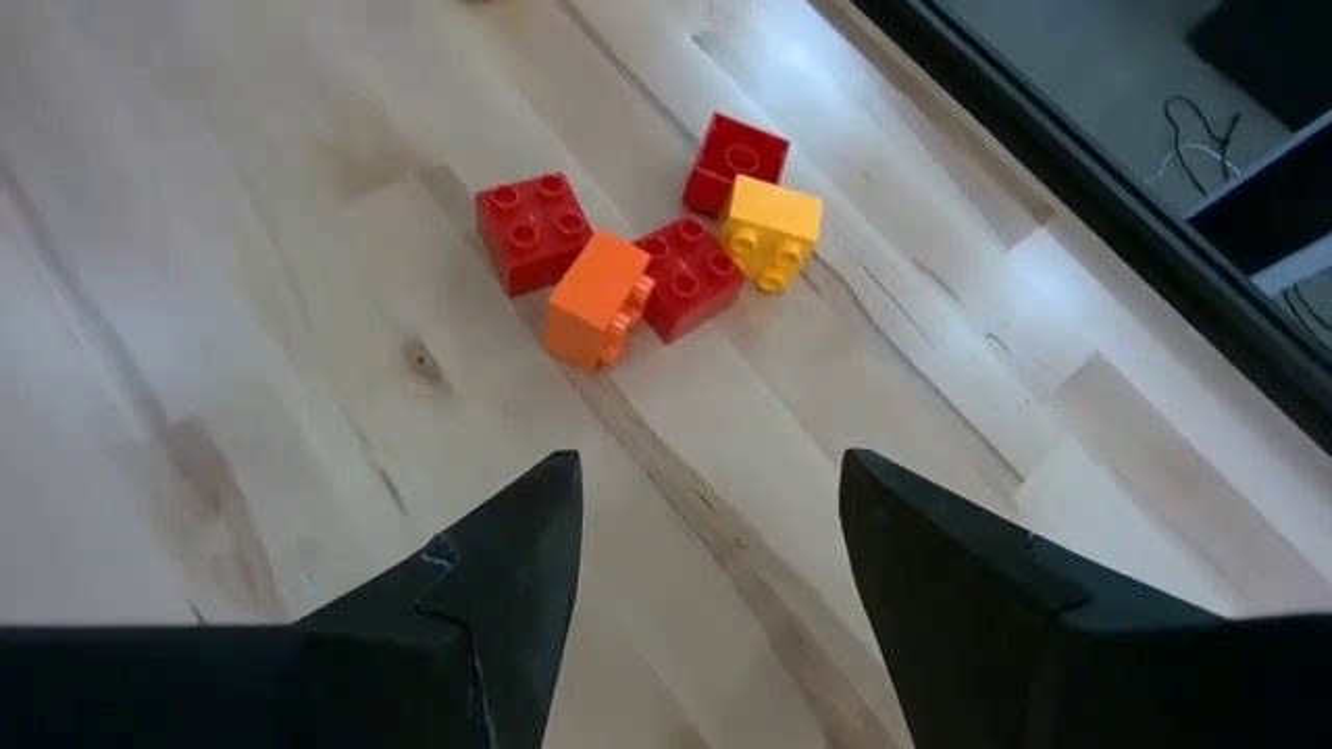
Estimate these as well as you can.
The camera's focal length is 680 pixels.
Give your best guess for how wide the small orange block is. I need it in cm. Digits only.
2.5
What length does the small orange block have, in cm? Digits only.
4.2
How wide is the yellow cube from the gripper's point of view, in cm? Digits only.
3.3
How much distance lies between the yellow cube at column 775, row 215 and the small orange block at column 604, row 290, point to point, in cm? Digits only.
6.8
